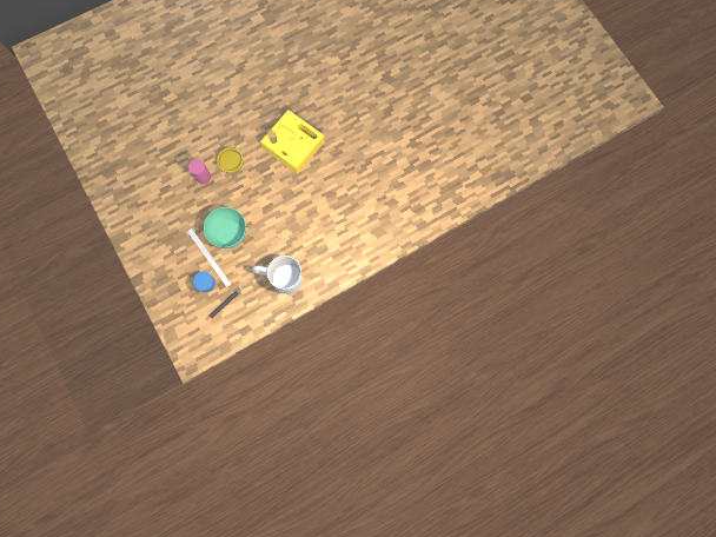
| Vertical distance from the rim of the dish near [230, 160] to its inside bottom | 0.011 m |
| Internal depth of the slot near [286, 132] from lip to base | 0.005 m |
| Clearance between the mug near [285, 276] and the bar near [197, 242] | 0.070 m |
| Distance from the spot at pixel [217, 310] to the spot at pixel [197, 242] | 0.169 m |
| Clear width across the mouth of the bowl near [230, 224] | 0.092 m |
